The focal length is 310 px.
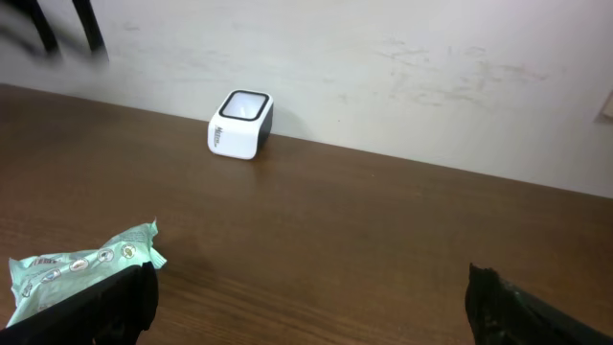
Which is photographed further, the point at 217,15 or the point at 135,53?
the point at 135,53

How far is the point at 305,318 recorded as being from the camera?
0.925 ft

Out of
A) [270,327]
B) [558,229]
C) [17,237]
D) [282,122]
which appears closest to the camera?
[270,327]

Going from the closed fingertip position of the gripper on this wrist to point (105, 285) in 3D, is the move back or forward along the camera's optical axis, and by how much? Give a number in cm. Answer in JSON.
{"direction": "back", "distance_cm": 1.9}

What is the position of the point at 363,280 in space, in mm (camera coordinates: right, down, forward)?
(63, 115, 328)

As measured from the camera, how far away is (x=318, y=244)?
371 millimetres

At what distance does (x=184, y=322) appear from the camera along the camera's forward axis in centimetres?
26.7

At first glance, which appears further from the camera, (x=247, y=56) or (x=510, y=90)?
(x=247, y=56)

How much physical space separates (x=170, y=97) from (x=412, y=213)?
558mm

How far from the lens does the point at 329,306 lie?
0.971 ft

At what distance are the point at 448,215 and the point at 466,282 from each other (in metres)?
0.133

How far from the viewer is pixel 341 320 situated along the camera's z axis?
0.931 feet

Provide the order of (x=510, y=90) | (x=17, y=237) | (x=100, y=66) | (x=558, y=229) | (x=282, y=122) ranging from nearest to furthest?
(x=17, y=237) < (x=558, y=229) < (x=510, y=90) < (x=282, y=122) < (x=100, y=66)

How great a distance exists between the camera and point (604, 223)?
0.480 meters

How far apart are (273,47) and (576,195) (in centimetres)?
61.6

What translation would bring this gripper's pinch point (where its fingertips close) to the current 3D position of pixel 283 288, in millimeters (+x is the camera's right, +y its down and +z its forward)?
(-19, 82, 214)

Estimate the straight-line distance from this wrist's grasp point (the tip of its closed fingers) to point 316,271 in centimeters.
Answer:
24.9

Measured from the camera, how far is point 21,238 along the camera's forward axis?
1.094 feet

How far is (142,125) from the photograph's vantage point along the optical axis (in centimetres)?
63.6

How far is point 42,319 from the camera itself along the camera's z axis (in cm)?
6.2

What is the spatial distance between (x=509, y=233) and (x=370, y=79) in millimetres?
335

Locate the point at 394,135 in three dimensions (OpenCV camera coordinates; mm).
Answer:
(176, -70, 605)

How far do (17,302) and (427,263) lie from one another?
1.284 feet

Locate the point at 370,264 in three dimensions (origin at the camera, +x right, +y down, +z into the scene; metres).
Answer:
(0.075, 0.105, 0.350)

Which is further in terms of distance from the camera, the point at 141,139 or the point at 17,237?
the point at 141,139

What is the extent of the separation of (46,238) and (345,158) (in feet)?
1.484

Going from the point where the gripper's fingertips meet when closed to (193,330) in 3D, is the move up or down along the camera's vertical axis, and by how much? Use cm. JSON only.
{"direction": "down", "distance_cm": 10.0}
